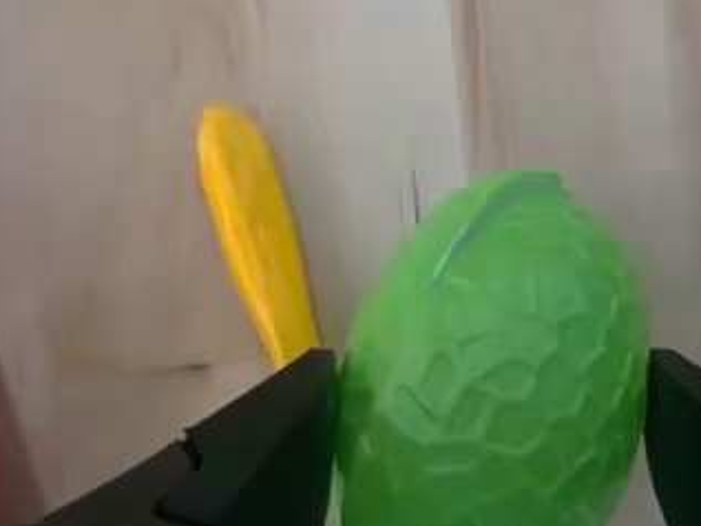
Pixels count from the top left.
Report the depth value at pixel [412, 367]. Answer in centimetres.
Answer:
That's 9.4 centimetres.
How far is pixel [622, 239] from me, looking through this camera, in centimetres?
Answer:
I'd estimate 13.9 centimetres.
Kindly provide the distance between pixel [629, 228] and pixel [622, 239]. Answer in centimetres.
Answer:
Estimated: 0.3 centimetres.
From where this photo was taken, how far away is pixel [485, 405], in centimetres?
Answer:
It's 9.2 centimetres away.
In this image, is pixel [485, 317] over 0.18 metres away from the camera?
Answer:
No.
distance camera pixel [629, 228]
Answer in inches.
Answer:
It's 5.5 inches away.
